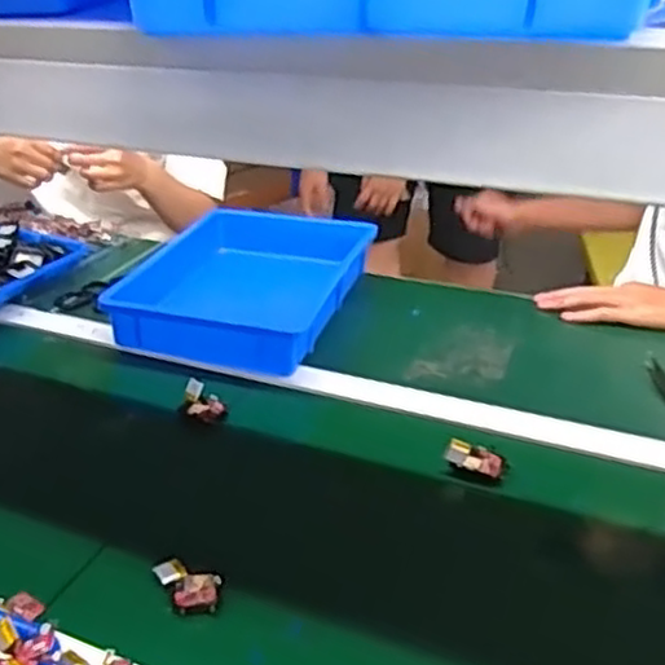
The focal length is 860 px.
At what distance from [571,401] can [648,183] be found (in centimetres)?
58.4

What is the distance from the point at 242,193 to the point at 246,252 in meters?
1.471

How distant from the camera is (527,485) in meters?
0.780

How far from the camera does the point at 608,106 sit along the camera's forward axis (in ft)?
1.090

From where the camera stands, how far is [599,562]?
130.5 centimetres

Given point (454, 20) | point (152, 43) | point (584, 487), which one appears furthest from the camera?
point (584, 487)

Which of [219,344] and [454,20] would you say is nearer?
[454,20]

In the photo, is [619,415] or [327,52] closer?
[327,52]

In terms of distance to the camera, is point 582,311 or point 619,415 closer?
point 619,415

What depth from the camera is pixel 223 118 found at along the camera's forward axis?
0.389 metres

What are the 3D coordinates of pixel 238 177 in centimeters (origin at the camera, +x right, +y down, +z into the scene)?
(-29.4, -47.2, 261.0)

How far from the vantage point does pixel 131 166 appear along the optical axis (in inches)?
47.66

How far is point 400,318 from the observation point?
1039mm

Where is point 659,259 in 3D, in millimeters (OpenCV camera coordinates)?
(405, -93, 1182)

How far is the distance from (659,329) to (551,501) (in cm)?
33.4

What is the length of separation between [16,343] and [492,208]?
829mm

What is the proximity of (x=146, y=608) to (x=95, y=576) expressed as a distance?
5.2cm

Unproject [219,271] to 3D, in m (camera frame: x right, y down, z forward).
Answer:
(-0.155, -0.083, 1.142)

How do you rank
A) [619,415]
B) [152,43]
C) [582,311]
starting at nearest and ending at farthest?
[152,43], [619,415], [582,311]

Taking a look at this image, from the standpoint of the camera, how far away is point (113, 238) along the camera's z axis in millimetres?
1221

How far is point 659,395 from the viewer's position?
2.996ft

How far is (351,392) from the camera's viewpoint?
90.5 centimetres

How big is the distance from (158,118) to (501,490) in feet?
1.657
